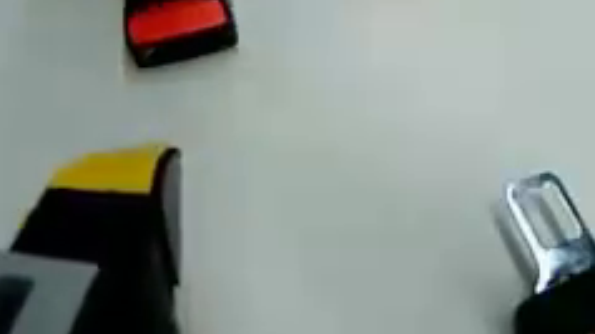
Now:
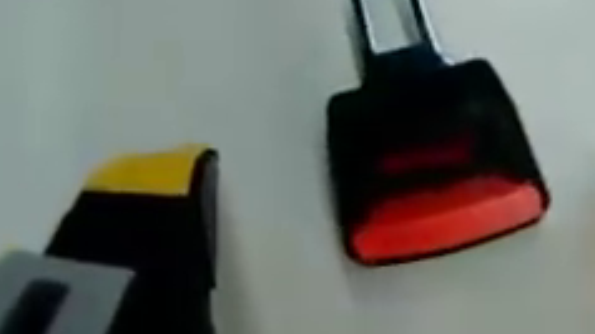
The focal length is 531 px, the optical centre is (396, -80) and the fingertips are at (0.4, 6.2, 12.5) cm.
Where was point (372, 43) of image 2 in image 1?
[532, 242]
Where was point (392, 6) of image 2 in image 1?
[546, 205]
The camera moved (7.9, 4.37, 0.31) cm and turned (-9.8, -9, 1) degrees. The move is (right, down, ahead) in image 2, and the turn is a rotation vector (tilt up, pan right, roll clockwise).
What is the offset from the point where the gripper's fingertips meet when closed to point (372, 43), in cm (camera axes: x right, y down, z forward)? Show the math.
Same point in image 1: (532, 242)
Lens distortion: too large to triangulate
Depth ≈ 14.4 cm
Right of the camera = (x - centre x) * depth / focal length = (372 - 396) * 14.4 / 531 = -0.7 cm
Down from the camera = (y - centre y) * depth / focal length = (43 - (-80)) * 14.4 / 531 = 3.3 cm
Offset = (right, down, depth) - fingertips = (-0.7, 3.3, 14.4) - (0.4, 6.2, 12.5) = (-1.1, -2.9, 1.9) cm
Is that point where the fingertips would close? no
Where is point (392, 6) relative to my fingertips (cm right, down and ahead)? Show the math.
Same point in image 1: (546, 205)
Lens distortion: too large to triangulate
Depth ≈ 15.4 cm
Right of the camera = (x - centre x) * depth / focal length = (392 - 396) * 15.4 / 531 = -0.1 cm
Down from the camera = (y - centre y) * depth / focal length = (6 - (-80)) * 15.4 / 531 = 2.5 cm
Offset = (right, down, depth) - fingertips = (-0.1, 2.5, 15.4) - (0.4, 6.2, 12.5) = (-0.5, -3.7, 2.9) cm
Is that point where the fingertips would close? no
